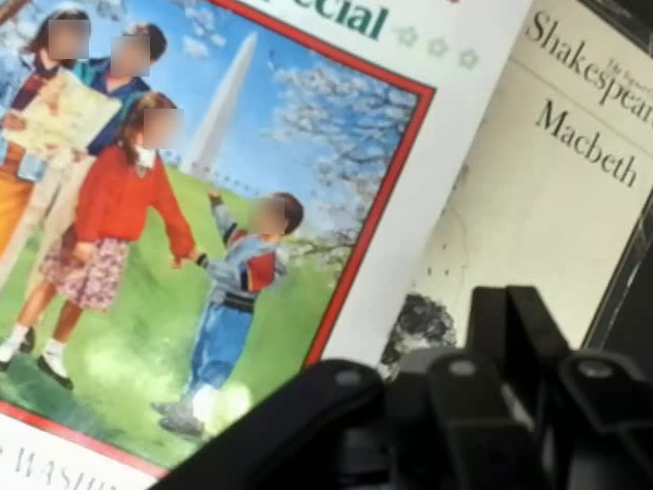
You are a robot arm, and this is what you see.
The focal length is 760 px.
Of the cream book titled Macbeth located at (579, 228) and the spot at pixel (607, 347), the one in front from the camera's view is the cream book titled Macbeth located at (579, 228).
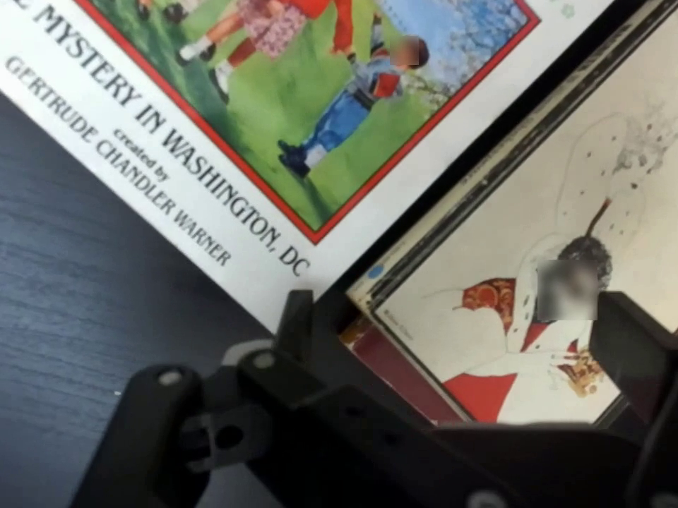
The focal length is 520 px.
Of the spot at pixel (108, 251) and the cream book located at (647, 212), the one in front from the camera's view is the spot at pixel (108, 251).
